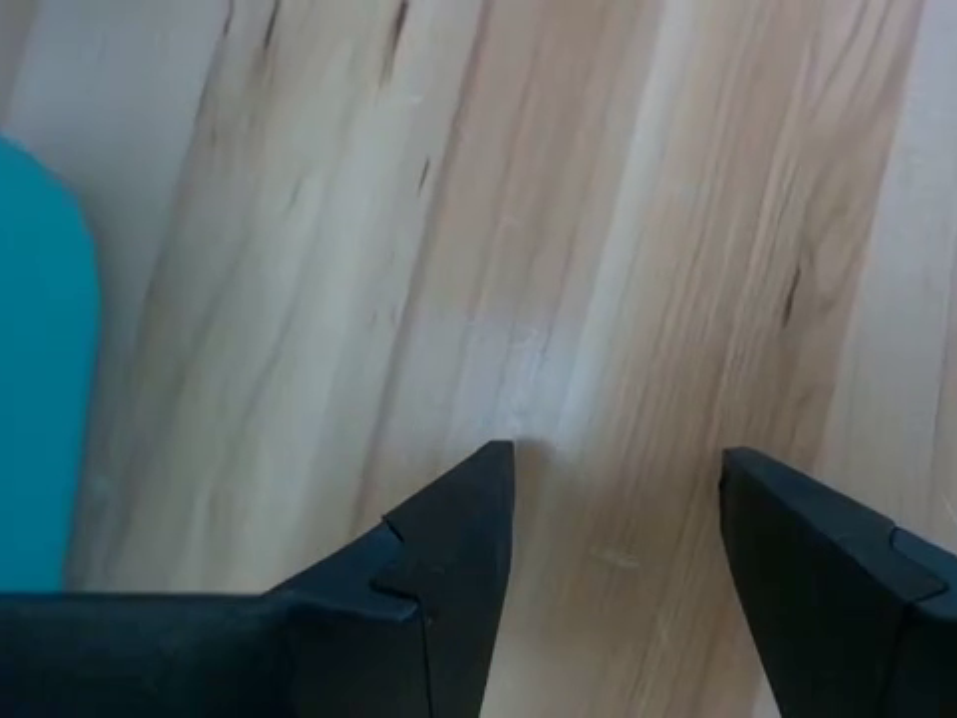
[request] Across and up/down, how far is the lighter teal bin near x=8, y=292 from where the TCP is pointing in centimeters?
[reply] I'd say 9.2 cm to the left and 3.3 cm up.
